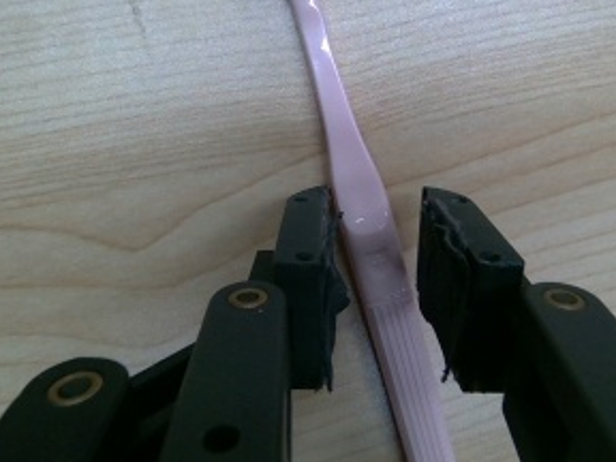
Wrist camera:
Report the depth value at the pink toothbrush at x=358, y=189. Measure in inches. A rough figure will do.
Looks like 4 in.

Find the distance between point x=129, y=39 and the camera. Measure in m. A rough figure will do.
Approximately 0.10 m.

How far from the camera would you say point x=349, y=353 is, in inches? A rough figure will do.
Roughly 5 in.

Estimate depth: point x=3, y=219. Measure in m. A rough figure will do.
The depth is 0.11 m.

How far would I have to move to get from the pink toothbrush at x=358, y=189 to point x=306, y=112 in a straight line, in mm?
approx 21 mm

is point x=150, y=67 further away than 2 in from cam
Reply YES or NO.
YES

